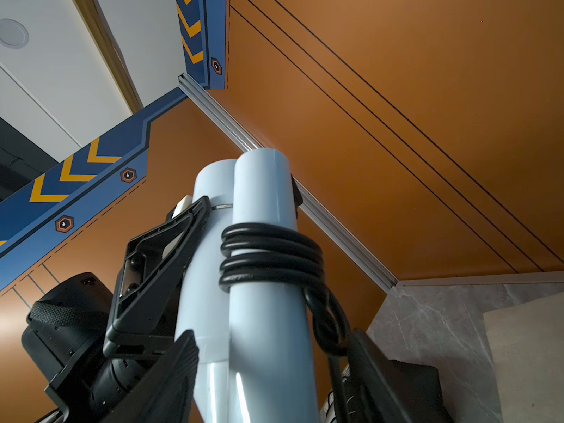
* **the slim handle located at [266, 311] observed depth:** 8.8 cm
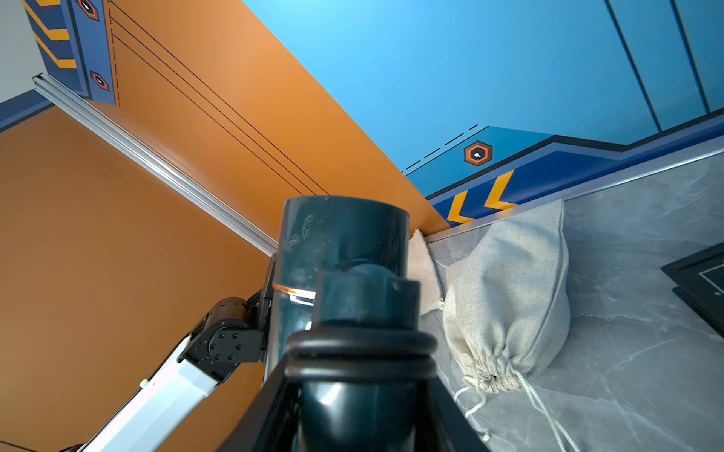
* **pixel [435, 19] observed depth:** 32.4 cm
